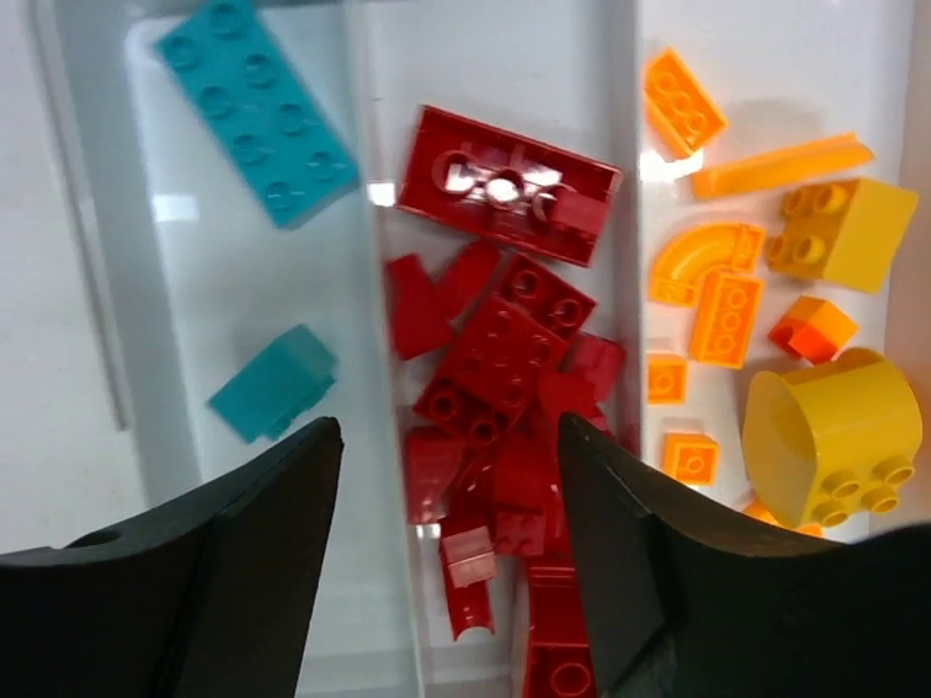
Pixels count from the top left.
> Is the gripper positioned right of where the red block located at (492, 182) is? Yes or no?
no
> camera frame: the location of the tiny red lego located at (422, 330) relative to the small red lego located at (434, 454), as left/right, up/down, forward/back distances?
0.3 cm left, 4.2 cm up, 0.8 cm back
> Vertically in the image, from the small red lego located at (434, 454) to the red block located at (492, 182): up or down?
up
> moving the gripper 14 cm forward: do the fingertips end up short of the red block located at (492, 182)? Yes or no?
no
